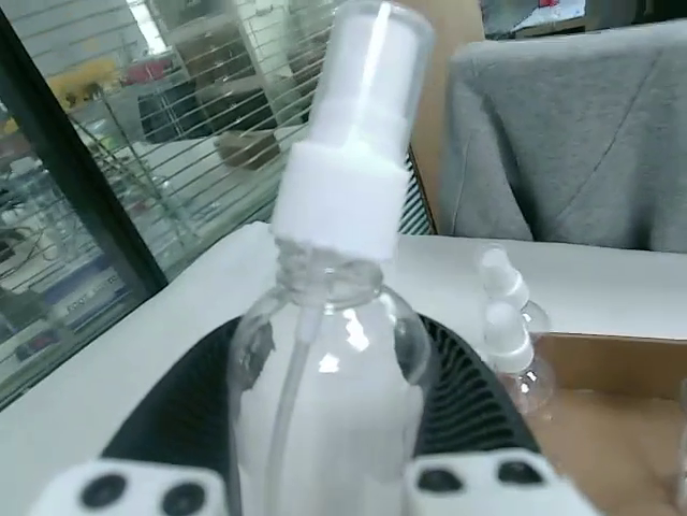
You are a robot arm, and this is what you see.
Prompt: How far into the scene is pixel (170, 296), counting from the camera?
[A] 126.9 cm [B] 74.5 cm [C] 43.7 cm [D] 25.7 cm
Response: [B] 74.5 cm

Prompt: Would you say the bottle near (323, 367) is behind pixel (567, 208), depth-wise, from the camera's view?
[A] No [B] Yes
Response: [A] No

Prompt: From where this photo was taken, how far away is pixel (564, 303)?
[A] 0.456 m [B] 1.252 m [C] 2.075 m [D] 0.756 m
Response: [A] 0.456 m

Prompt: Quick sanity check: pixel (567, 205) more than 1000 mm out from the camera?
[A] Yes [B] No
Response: [B] No

